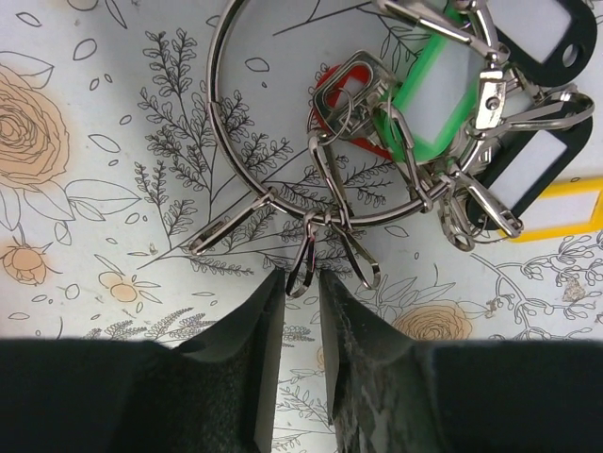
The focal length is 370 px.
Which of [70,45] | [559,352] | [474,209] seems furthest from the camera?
[474,209]

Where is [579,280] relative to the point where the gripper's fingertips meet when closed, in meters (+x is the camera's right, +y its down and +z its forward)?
(0.119, 0.003, 0.007)

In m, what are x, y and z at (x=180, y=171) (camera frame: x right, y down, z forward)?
(-0.043, -0.020, 0.126)

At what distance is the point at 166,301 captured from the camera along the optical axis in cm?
15.7

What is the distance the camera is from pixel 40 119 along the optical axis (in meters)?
0.116

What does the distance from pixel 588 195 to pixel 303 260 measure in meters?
0.108

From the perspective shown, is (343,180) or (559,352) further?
(343,180)

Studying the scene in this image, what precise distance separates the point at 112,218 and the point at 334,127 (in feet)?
0.286

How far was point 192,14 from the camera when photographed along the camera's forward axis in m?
0.102

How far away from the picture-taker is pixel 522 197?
129 millimetres

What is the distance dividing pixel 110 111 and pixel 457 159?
0.362 feet

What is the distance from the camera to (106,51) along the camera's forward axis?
10.6 cm

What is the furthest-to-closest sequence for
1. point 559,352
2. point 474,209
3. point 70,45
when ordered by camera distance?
point 474,209 > point 70,45 > point 559,352

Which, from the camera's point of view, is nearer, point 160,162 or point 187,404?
point 187,404

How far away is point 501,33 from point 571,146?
46 millimetres

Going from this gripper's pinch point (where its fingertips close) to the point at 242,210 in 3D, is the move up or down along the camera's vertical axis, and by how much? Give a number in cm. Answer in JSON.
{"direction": "up", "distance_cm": 2.6}

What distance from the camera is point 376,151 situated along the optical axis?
122 millimetres

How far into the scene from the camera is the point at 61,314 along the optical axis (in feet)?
0.523

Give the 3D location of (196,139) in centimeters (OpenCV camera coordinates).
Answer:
(-3.5, -3.0, 12.1)

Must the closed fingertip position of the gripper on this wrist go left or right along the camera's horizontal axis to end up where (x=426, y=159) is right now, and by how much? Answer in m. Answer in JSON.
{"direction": "right", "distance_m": 0.039}

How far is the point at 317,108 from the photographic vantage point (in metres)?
0.112

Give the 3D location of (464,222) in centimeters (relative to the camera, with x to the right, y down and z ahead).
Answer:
(5.5, -0.3, 12.7)

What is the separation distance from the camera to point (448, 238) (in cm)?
14.3

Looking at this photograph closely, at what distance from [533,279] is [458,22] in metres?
0.111

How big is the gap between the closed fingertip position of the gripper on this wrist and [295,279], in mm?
3

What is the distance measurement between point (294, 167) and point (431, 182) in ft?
0.150

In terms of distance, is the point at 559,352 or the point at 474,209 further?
the point at 474,209
